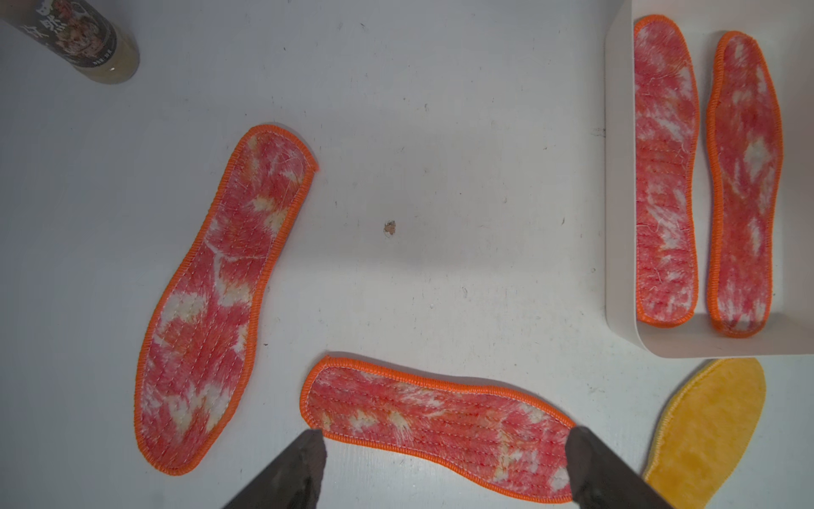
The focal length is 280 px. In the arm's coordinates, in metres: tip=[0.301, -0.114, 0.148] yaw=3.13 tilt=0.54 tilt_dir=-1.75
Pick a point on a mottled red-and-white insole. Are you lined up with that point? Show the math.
Mottled red-and-white insole: at (196, 359)
Where the gripper would land: (410, 345)
Error right in the picture ≈ -0.170 m
Error up in the picture ≈ -0.008 m
Picture right, in the arm's axes = (cos(yaw), sin(yaw)) = (cos(3.13), sin(3.13)) = (-1.000, 0.012)
Picture up, in the arm's axes = (-sin(yaw), cos(yaw)) = (-0.012, -1.000)
Move = error right × picture right + error up × picture up = -0.170 × (-1.000, 0.012) + (-0.008) × (-0.012, -1.000) = (0.170, 0.006) m
Target = tip + move = (0.301, -0.114) + (0.170, 0.006) = (0.471, -0.108) m
Length of the move = √(0.170² + 0.006²) = 0.170 m
Lined up (within 0.02 m)? 0.170 ≥ 0.02, so no
